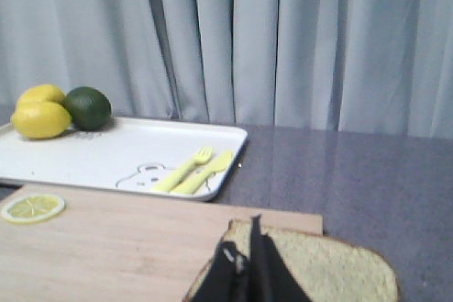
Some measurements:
If the bread at pixel (348, 280) swapped spots with whatever lies at the centre of the frame, would the centre item head left or right?
right

Pushing it away from the image centre, which direction does the cutting board at pixel (60, 298) go: left or right?
left

In photo terms, if a rope tied to the bread at pixel (348, 280) is pulled leftwards, does the bread at pixel (348, 280) move away from the centre or toward the centre?
toward the centre

